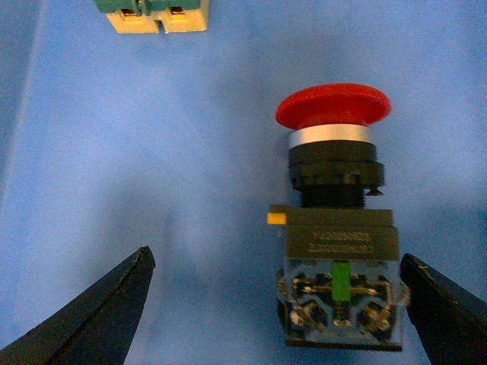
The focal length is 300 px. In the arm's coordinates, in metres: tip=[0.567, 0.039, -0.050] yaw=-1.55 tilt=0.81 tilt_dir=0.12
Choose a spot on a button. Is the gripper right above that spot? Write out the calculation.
Button: at (338, 229)
Going straight down, the gripper lands at: (269, 254)
Gap right in the image ≈ 0.020 m
Gap up in the image ≈ 0.006 m
Image right, in the arm's axes = (cos(yaw), sin(yaw)) = (cos(-1.55), sin(-1.55)) = (0.021, -1.000)
Image up, in the arm's axes = (-sin(yaw), cos(yaw)) = (1.000, 0.021)
Move = gap right × image right + gap up × image up = 0.020 × (0.021, -1.000) + 0.006 × (1.000, 0.021) = (0.006, -0.020) m
Target = tip + move = (0.567, 0.039) + (0.006, -0.020) = (0.573, 0.019) m
Distance to move = √(0.006² + (-0.020)²) = 0.021 m
Lined up (within 0.02 m)? 0.021 ≥ 0.02, so no
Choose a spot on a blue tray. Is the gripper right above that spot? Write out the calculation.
Blue tray: at (138, 152)
Going straight down, the gripper lands at: (269, 254)
Gap right in the image ≈ -0.057 m
Gap up in the image ≈ 0.043 m
Image right, in the arm's axes = (cos(yaw), sin(yaw)) = (cos(-1.55), sin(-1.55)) = (0.021, -1.000)
Image up, in the arm's axes = (-sin(yaw), cos(yaw)) = (1.000, 0.021)
Move = gap right × image right + gap up × image up = -0.057 × (0.021, -1.000) + 0.043 × (1.000, 0.021) = (0.042, 0.058) m
Target = tip + move = (0.567, 0.039) + (0.042, 0.058) = (0.609, 0.097) m
Distance to move = √(0.042² + 0.058²) = 0.072 m
Lined up (within 0.02 m)? 0.072 ≥ 0.02, so no
